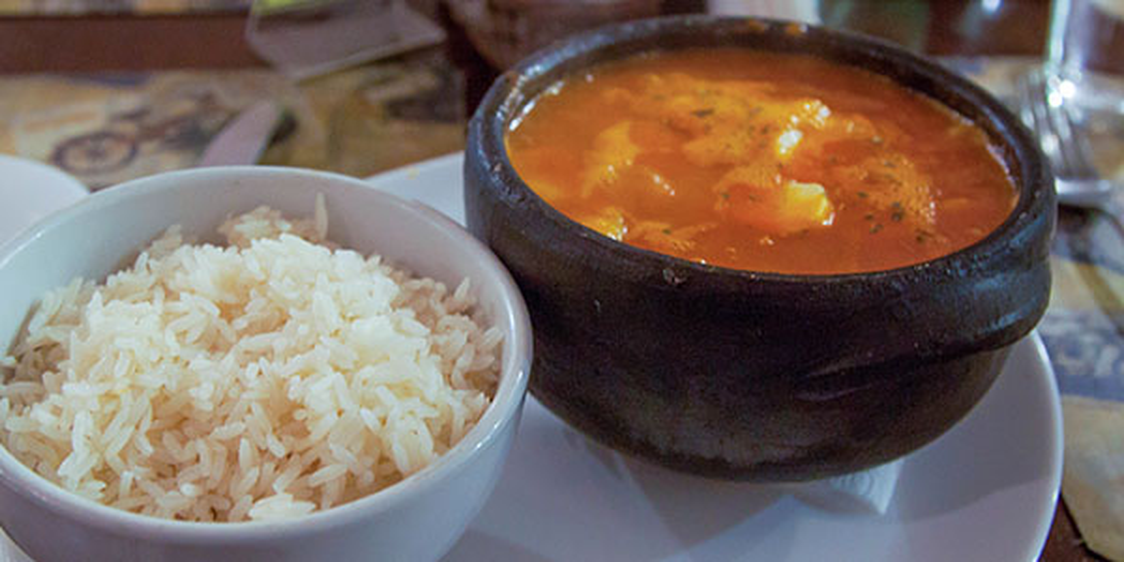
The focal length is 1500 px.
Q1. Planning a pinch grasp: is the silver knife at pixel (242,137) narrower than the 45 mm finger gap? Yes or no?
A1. Yes.

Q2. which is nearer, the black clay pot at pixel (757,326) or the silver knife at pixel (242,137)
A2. The black clay pot.

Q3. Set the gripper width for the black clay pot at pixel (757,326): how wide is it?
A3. 17.2 cm.

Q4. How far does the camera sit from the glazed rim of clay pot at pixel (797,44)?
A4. 57.9 cm.

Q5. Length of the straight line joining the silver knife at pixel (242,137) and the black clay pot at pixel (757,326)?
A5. 30.7 cm.

